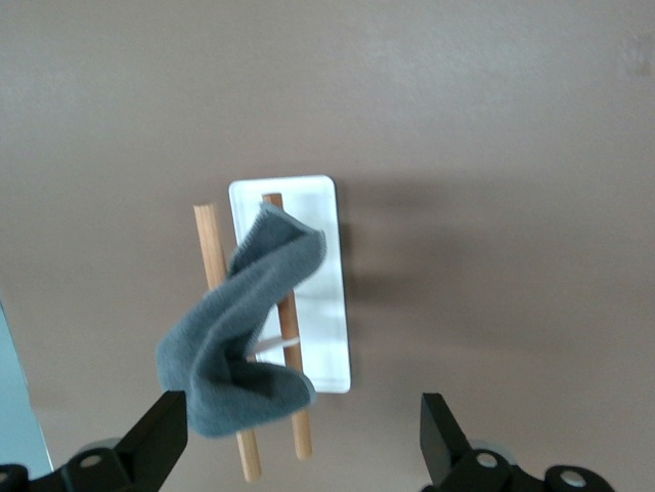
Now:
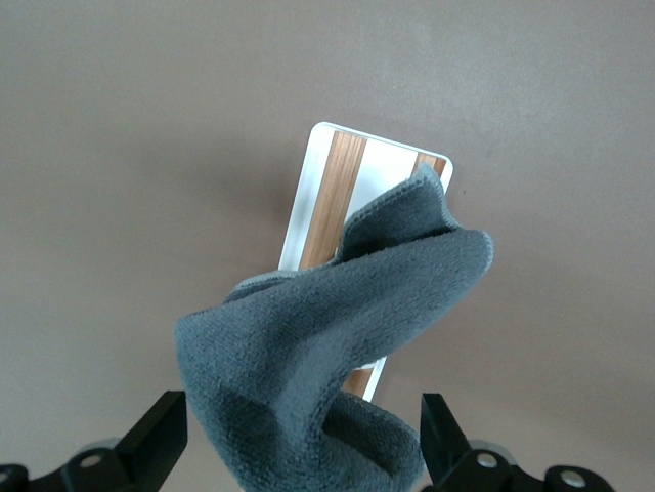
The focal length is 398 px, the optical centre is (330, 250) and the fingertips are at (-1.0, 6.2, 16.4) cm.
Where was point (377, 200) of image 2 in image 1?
[249, 233]
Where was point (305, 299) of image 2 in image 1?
[205, 309]
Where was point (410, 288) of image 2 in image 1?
[264, 284]
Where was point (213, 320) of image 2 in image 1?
[166, 337]
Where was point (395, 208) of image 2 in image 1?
[259, 235]
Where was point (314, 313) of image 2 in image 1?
[211, 315]
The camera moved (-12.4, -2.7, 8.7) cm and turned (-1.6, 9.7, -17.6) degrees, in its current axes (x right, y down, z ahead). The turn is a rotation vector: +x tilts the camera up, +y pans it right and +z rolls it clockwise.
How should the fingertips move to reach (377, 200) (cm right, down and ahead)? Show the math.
In image 1: (249, 233)
Lens distortion: small
With the camera's turn undone = (249, 233) rotated by (1.6, -9.7, 17.6) degrees = (188, 185)
Disparity in x = 188 - 377 = -189 px
Pixels from centre = 188 - 330 = -142 px
Depth = (focal length * move right - pixels from centre * move ahead) / disparity = (398 * (-12.4) - (-142) * 8.7) / (-189) = (-4935.2 - (-1235.4)) / (-189) = -3699.8 / (-189) = 19.6 cm
Right of the camera = (x - centre x) * depth / focal length = (377 - 330) * 19.6 / 398 = 2.3 cm
Down from the camera = (y - centre y) * depth / focal length = (200 - 250) * 19.6 / 398 = -2.5 cm
From the fingertips = (right, down, depth) - fingertips = (2.3, -2.5, 19.6) - (-1.0, 6.2, 16.4) = (3.3, -8.7, 3.2) cm
If I closed now, would that point be between the fingertips? no
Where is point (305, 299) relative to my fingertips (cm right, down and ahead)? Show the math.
In image 1: (205, 309)
Lens distortion: small
With the camera's turn undone = (205, 309) rotated by (1.6, -9.7, 17.6) degrees = (116, 248)
Disparity in x = 116 - 305 = -189 px
Pixels from centre = 116 - 330 = -214 px
Depth = (focal length * move right - pixels from centre * move ahead) / disparity = (398 * (-12.4) - (-214) * 8.7) / (-189) = (-4935.2 - (-1861.8)) / (-189) = -3073.4 / (-189) = 16.3 cm
Right of the camera = (x - centre x) * depth / focal length = (305 - 330) * 16.3 / 398 = -1.0 cm
Down from the camera = (y - centre y) * depth / focal length = (299 - 250) * 16.3 / 398 = 2.0 cm
From the fingertips = (right, down, depth) - fingertips = (-1.0, 2.0, 16.3) - (-1.0, 6.2, 16.4) = (0.0, -4.2, -0.1) cm
If I closed now, would that point be between the fingertips? no
